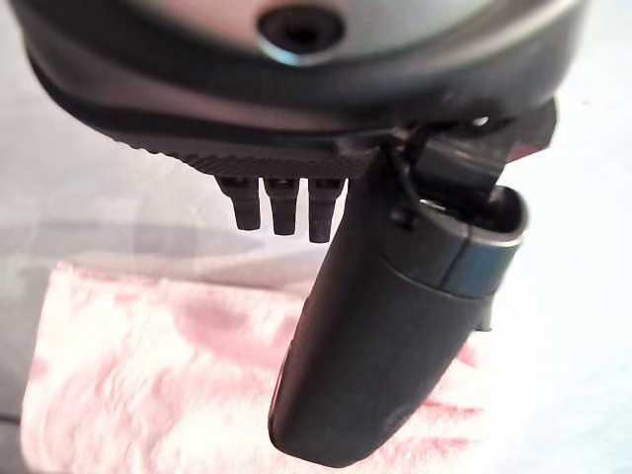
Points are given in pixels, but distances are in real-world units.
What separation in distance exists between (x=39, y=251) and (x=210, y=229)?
17.3 centimetres

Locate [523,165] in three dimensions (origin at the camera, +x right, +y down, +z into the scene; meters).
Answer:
(0.152, -0.060, 0.218)

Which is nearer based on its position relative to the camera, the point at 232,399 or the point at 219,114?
the point at 219,114

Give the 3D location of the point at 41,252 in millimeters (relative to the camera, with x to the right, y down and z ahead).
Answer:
(-259, 5, 280)

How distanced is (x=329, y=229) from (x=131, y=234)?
0.632 ft

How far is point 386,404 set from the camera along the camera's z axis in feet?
0.23

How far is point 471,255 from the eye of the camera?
1.93 inches

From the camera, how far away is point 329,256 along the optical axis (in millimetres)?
71

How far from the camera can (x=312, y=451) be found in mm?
83

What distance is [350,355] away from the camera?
0.07 meters

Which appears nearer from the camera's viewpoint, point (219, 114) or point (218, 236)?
point (219, 114)

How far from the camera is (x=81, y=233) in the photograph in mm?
270

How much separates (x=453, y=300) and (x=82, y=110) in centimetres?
7.8

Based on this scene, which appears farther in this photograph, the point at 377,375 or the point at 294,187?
the point at 294,187

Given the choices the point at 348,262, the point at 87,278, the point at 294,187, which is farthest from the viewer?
the point at 87,278

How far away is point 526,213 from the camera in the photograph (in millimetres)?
54

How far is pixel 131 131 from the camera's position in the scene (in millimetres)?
59

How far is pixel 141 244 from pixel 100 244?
4.0 centimetres

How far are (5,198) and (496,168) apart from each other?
0.38 meters

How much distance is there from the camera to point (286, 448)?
0.09 metres

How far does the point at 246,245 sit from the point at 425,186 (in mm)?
220

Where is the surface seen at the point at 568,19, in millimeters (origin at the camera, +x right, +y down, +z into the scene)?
(33, -30, 39)

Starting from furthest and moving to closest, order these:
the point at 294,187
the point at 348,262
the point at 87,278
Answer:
the point at 87,278 → the point at 294,187 → the point at 348,262
